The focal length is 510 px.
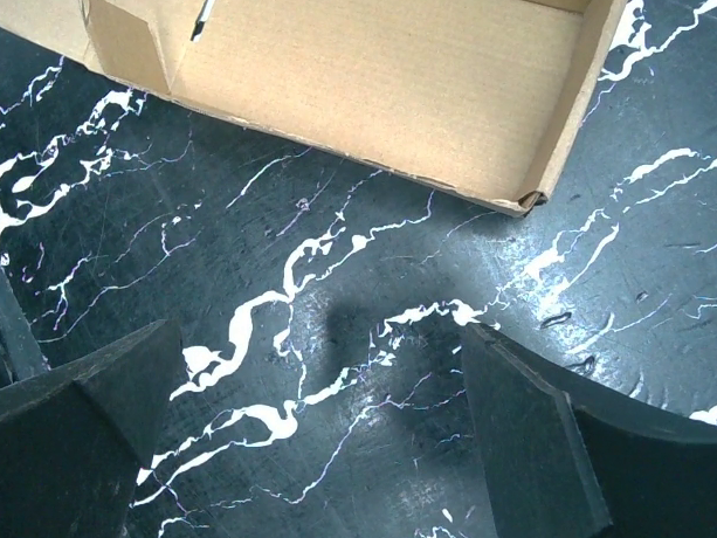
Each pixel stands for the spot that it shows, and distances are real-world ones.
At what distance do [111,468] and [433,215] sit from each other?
0.532ft

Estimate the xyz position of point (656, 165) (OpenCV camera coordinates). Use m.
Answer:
(0.121, -0.042, 0.209)

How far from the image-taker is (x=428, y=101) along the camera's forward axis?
0.747 ft

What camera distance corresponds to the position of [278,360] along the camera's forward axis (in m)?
0.237

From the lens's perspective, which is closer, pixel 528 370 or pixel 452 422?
pixel 528 370

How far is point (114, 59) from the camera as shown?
0.746 ft

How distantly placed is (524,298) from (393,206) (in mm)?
69

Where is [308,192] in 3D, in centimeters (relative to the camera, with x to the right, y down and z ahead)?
(-2.4, -3.6, 23.7)

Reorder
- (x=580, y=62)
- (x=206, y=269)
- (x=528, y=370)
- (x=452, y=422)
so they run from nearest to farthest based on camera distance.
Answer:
(x=528, y=370) → (x=580, y=62) → (x=452, y=422) → (x=206, y=269)

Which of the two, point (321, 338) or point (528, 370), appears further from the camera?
point (321, 338)

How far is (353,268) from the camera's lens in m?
0.232

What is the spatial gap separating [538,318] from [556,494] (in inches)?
5.33

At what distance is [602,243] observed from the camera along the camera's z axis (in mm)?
212

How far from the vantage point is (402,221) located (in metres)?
0.228

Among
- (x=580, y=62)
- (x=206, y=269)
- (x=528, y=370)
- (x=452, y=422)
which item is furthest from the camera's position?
(x=206, y=269)

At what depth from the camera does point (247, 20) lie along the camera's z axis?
245mm

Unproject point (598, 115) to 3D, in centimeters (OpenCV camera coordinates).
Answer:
(10.0, -6.4, 21.4)

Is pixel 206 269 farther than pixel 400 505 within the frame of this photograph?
Yes

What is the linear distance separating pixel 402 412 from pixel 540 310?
0.242ft

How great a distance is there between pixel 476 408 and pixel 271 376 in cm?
12.5

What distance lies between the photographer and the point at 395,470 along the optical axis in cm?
22.4

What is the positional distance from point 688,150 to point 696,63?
3.5 centimetres

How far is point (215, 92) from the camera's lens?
24.6cm
